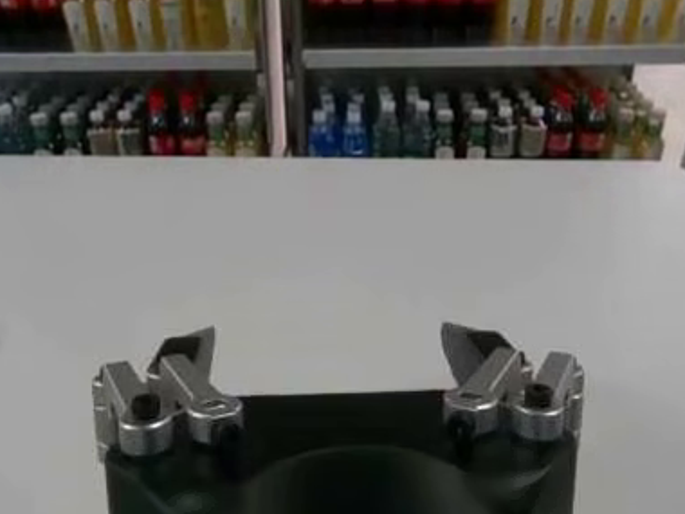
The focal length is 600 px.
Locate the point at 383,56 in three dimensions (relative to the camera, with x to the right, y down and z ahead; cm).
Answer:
(9.1, -44.7, 133.0)

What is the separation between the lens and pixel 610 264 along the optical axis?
456 millimetres

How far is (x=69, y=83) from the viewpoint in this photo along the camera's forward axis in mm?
1640

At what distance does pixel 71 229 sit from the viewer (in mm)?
505

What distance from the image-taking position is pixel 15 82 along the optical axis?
163.2cm

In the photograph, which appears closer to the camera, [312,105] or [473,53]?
[473,53]

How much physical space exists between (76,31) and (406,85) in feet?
2.658

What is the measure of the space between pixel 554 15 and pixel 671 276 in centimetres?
105.3

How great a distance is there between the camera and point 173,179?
0.586 m

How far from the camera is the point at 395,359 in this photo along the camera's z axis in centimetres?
36.7

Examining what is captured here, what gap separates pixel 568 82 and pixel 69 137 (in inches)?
49.88

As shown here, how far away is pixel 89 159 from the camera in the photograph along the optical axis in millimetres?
629

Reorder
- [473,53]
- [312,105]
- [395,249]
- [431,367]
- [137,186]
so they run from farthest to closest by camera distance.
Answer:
1. [312,105]
2. [473,53]
3. [137,186]
4. [395,249]
5. [431,367]

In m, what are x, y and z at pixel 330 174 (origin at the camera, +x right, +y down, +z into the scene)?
(-0.012, -0.083, 0.597)

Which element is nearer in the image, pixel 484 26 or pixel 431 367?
pixel 431 367

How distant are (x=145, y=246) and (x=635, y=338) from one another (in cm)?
36.8

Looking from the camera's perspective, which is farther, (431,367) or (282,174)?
(282,174)

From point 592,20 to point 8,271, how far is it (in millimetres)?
1301

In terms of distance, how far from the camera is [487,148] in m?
1.448

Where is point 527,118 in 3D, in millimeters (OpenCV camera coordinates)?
(450, -338, 1450)

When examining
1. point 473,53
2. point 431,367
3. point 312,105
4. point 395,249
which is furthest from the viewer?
point 312,105

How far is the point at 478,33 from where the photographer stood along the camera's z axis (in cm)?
135.7

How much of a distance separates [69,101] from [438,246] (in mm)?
1420
